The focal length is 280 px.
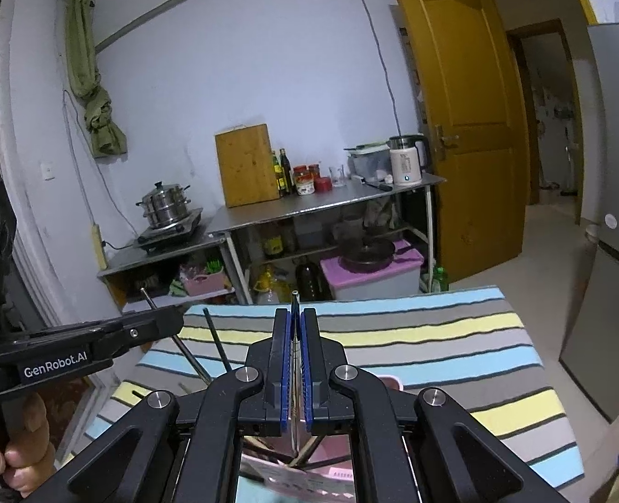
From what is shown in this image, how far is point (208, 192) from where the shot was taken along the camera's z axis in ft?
5.197

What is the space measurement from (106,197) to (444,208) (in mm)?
1957

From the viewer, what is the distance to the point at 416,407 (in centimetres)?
6.5

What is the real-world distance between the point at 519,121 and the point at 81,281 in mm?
2680

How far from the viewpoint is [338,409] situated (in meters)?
0.070

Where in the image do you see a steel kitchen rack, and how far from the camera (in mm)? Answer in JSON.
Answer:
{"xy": [321, 205], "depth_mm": 1274}

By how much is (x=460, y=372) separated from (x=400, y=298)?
240 mm

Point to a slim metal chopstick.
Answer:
[294, 300]

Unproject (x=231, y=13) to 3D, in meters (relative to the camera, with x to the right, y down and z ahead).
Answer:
(-0.438, -1.419, 1.195)

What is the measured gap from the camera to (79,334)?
0.079m

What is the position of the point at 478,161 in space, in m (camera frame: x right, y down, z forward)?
(0.997, -0.517, 1.384)

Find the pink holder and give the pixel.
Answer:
(325,471)

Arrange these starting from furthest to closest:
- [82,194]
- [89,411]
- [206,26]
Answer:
[206,26]
[82,194]
[89,411]

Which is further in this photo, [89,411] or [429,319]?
[89,411]

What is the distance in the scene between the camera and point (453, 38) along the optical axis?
1090 mm

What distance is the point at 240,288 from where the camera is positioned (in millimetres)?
1342

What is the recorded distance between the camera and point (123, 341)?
109 mm

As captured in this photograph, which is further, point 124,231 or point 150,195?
point 124,231

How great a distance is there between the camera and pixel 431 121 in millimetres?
1271

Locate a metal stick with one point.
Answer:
(147, 296)

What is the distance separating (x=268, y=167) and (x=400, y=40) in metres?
1.215
